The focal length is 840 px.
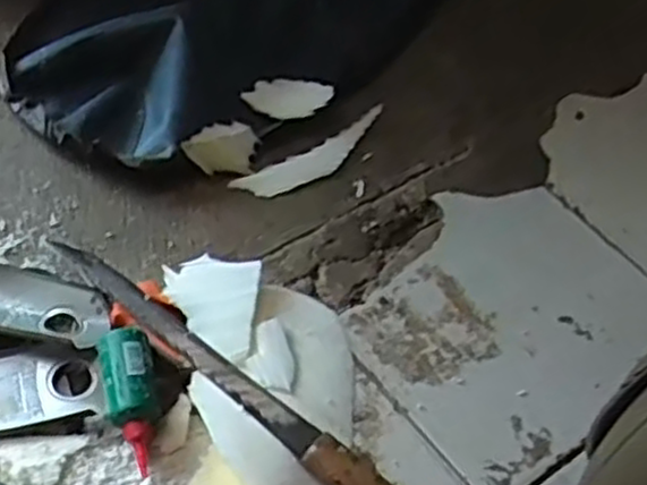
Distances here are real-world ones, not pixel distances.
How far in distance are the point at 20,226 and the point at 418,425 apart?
0.394 m

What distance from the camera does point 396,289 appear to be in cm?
76.8

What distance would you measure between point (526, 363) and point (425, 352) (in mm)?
88

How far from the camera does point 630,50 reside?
1.021 metres

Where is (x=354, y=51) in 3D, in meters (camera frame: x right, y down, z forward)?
(0.027, -0.199, 0.922)

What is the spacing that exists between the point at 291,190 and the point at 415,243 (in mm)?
128

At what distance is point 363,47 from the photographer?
0.928 m

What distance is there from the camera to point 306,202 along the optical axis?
32.74 inches

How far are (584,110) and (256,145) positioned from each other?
34.8 centimetres

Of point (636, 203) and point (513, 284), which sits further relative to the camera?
point (636, 203)

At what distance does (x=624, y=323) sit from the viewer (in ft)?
2.589

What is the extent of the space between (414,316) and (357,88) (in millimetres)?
270

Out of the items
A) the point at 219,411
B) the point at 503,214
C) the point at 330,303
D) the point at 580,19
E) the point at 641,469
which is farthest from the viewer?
the point at 580,19

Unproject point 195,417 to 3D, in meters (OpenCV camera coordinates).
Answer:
(-0.100, 0.137, 0.641)

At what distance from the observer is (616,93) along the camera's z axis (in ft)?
3.135

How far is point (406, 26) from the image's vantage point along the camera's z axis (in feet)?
3.186

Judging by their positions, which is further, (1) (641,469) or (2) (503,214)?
(2) (503,214)

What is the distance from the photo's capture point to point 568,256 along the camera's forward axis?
0.831 meters

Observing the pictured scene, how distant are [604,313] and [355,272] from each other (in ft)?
0.725

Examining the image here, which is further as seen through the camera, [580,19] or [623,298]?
[580,19]

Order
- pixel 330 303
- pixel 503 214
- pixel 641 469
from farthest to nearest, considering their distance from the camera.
pixel 503 214 → pixel 330 303 → pixel 641 469

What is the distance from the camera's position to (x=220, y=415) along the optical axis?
2.082 feet

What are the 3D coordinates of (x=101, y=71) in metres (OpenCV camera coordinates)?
(-0.227, -0.173, 0.846)
